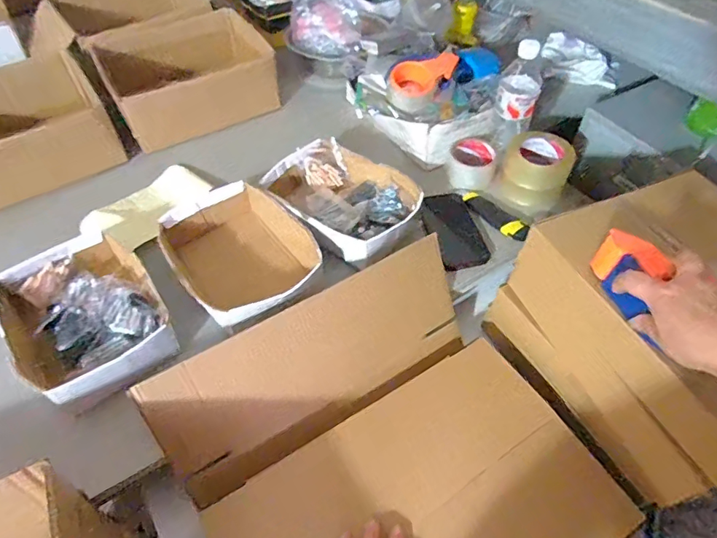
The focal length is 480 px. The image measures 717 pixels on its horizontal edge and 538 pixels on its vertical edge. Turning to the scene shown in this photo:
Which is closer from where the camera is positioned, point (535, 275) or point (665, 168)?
point (535, 275)

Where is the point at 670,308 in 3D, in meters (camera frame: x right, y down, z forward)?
(0.273, 0.034, 0.422)

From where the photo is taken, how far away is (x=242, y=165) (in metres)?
1.006

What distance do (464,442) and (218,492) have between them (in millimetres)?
318

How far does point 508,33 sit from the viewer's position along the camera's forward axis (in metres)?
1.310

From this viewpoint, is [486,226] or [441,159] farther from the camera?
[441,159]

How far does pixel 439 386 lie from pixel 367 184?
15.27 inches

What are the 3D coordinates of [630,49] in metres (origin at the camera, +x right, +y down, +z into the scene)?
(0.392, -0.316, 0.696)

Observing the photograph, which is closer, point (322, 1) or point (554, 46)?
point (322, 1)

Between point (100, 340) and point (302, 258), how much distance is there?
0.320 metres

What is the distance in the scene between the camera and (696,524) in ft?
1.606

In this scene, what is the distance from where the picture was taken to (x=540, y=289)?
63.0cm

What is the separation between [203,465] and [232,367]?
0.117m

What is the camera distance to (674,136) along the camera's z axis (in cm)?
113.2

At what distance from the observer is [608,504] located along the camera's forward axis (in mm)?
582

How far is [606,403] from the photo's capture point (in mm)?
581

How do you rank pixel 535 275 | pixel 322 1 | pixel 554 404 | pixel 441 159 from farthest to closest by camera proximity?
pixel 322 1 > pixel 441 159 > pixel 554 404 > pixel 535 275

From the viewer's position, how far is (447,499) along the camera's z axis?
61.8 centimetres

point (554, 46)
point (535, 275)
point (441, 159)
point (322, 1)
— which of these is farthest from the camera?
point (554, 46)

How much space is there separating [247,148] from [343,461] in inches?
26.60

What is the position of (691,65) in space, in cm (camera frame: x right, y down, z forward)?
(43.2, -26.3, 62.6)

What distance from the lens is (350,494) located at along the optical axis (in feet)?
1.991

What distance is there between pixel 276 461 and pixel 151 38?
0.988 m
